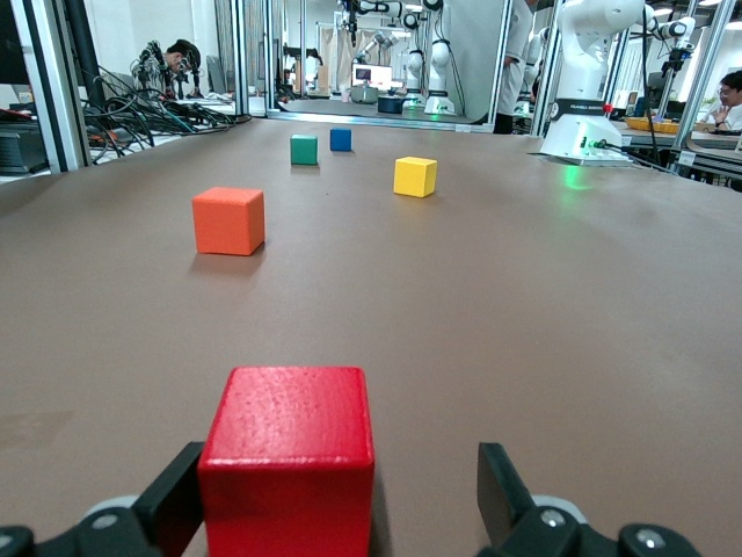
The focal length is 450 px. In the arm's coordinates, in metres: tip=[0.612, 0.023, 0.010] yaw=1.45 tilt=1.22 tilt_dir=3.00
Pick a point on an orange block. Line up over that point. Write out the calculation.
Orange block: at (227, 214)
Spot straight below the gripper: (346, 453)
Error right in the image ~ -0.114 m
Error up in the image ~ 0.250 m
Image right, in the arm's axes = (cos(yaw), sin(yaw)) = (cos(1.45), sin(1.45)) = (0.121, 0.993)
Image up, in the arm's axes = (-sin(yaw), cos(yaw)) = (-0.993, 0.121)
Move = error right * image right + error up * image up = -0.114 * (0.121, 0.993) + 0.250 * (-0.993, 0.121) = (-0.262, -0.083) m
Target = tip + move = (0.612, 0.023) + (-0.262, -0.083) = (0.350, -0.060) m
Distance to move = sqrt((-0.262)**2 + (-0.083)**2) = 0.275 m
Lined up before the move (within 0.02 m)? 0.275 >= 0.02, so no
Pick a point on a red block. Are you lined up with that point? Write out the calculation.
Red block: at (286, 458)
Spot straight below the gripper: (346, 453)
Error right in the image ~ -0.016 m
Error up in the image ~ -0.027 m
Image right, in the arm's axes = (cos(yaw), sin(yaw)) = (cos(1.45), sin(1.45)) = (0.121, 0.993)
Image up, in the arm's axes = (-sin(yaw), cos(yaw)) = (-0.993, 0.121)
Move = error right * image right + error up * image up = -0.016 * (0.121, 0.993) + (-0.027) * (-0.993, 0.121) = (0.025, -0.019) m
Target = tip + move = (0.612, 0.023) + (0.025, -0.019) = (0.637, 0.004) m
Distance to move = sqrt(0.025**2 + (-0.019)**2) = 0.031 m
Lined up (within 0.02 m)? 0.031 >= 0.02, so no
